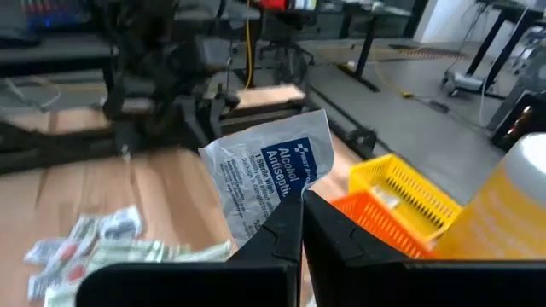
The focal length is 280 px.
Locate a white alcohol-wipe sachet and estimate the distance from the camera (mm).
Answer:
(269,174), 113 mm

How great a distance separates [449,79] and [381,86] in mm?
868

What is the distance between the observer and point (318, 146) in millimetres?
111

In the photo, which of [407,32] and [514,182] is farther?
[407,32]

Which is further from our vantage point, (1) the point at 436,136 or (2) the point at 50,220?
(1) the point at 436,136

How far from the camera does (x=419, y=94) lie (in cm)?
305.7

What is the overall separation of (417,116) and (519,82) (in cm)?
82.9

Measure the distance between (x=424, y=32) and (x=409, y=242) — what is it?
4904 mm

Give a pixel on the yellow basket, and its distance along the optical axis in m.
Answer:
(409, 192), 0.473 m

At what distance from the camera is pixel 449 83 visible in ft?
10.594

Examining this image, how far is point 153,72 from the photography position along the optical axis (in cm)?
32.6

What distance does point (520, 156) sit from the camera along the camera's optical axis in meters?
0.250

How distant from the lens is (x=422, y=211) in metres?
0.455

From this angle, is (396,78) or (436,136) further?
(396,78)

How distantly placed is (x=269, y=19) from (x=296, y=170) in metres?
3.274

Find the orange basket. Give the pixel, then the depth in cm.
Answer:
[375, 223], 39.9 cm

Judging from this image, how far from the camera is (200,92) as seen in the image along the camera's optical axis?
35.3 centimetres

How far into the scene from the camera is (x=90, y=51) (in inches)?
26.51

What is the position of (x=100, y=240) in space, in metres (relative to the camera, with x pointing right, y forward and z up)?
(-0.226, 0.347, -0.111)

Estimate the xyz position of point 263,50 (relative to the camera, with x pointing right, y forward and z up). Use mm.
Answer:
(-170, 3086, 1147)
